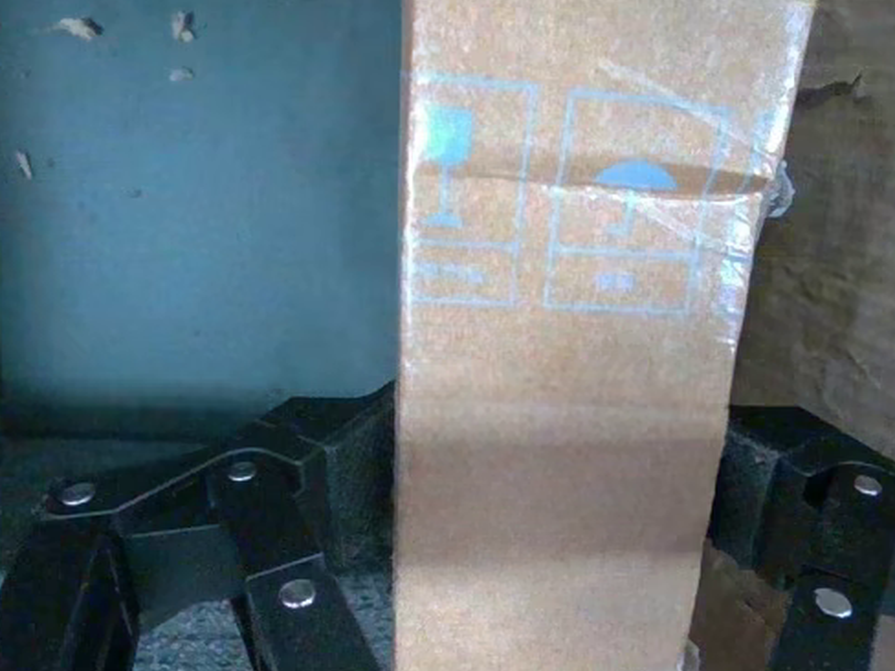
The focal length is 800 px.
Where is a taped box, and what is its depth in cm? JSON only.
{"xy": [607, 8], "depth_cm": 11.0}
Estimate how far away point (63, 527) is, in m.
0.098
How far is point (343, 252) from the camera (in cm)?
29.6
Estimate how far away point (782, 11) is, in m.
0.111
